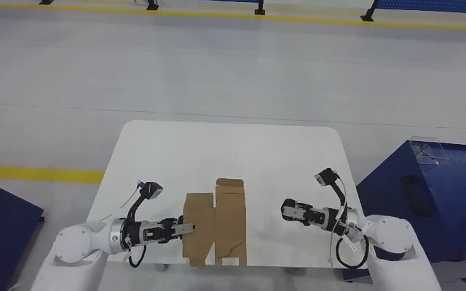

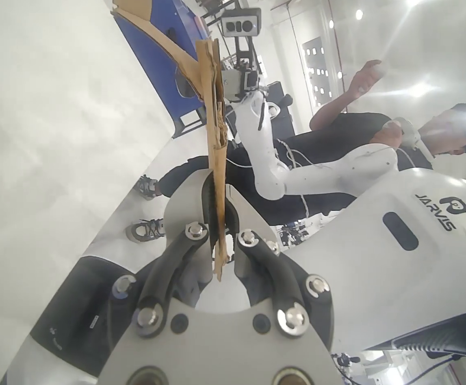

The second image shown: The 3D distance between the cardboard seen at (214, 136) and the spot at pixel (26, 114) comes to 31 cm.
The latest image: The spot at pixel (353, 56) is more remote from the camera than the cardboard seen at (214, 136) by 524 cm.
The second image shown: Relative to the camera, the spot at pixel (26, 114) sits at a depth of 23 cm.
